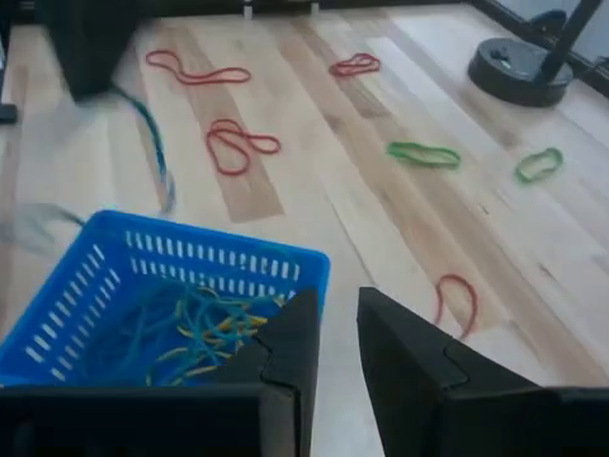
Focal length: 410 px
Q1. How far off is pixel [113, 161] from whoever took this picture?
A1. 374 mm

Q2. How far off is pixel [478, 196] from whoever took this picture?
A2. 397 mm

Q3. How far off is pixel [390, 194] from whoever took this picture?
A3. 385 mm

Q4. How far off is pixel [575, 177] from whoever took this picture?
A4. 433 mm

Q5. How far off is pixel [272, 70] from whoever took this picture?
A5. 513 mm

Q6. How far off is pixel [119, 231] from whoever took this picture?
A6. 264 mm

